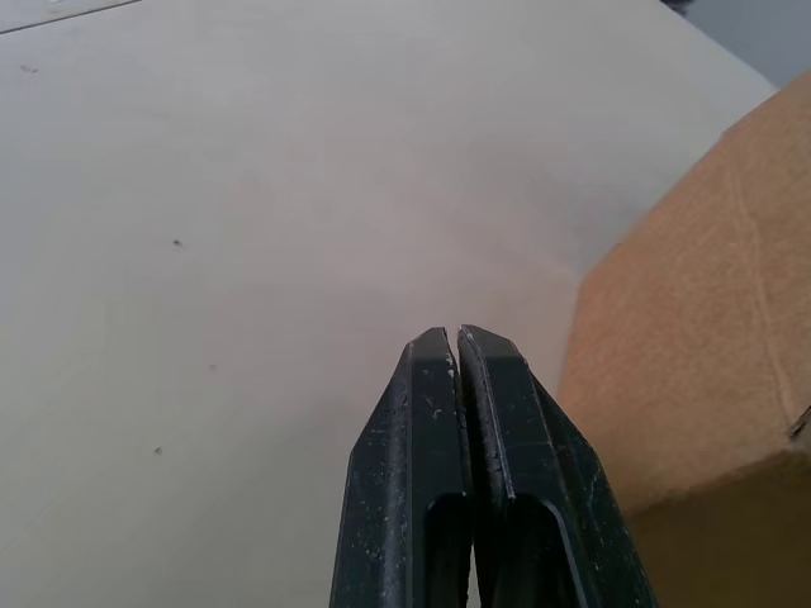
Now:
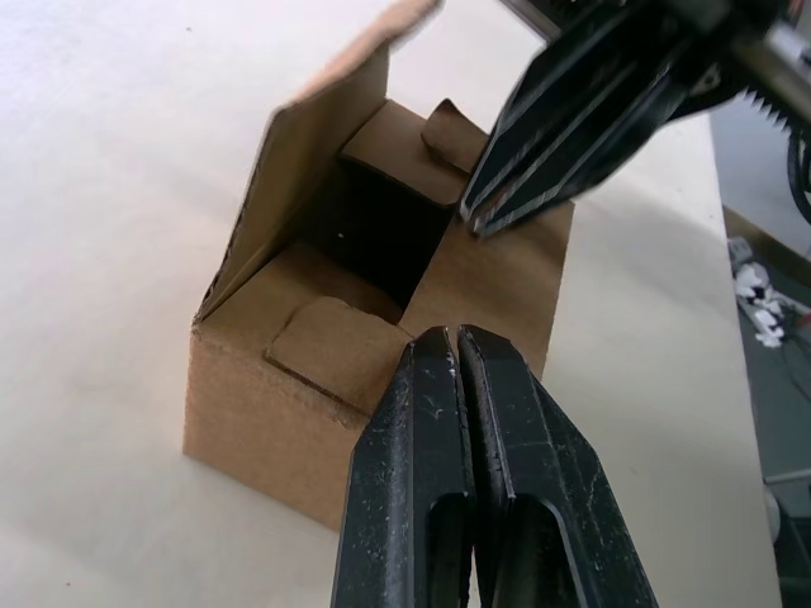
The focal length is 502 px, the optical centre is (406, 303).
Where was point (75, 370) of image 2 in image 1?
hidden
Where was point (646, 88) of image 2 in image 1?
out of view
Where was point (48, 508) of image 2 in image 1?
out of view
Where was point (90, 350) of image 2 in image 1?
hidden
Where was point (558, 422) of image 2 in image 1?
on the gripper
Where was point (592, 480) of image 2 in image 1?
on the gripper
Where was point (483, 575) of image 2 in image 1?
on the gripper
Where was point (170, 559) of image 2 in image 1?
out of view
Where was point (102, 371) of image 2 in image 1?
hidden
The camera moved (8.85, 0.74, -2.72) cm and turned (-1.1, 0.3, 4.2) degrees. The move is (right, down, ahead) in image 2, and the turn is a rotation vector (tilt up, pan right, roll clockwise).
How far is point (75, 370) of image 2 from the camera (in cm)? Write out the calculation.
In image 1: hidden, so can't triangulate
Depth by eye ≈ 13.0 cm
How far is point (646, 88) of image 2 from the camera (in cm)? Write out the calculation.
In image 1: out of view, so can't triangulate
Depth by eye ≈ 11.0 cm
